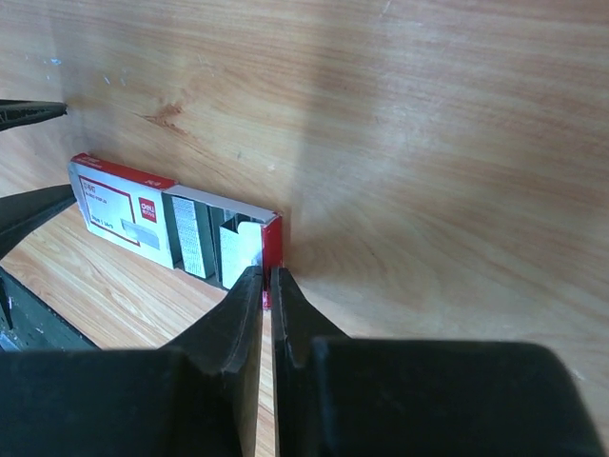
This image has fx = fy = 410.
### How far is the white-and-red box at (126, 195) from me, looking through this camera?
The white-and-red box at (126, 195) lies at roughly 17.6 cm from the camera.

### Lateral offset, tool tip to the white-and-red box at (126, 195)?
Seen from the wrist camera, the white-and-red box at (126, 195) is offset from the fingertips by 6.0 cm to the left.

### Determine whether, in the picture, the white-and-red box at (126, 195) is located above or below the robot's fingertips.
The white-and-red box at (126, 195) appears above the robot's fingertips in the picture.

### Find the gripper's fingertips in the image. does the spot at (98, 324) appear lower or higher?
The spot at (98, 324) is lower in the image.

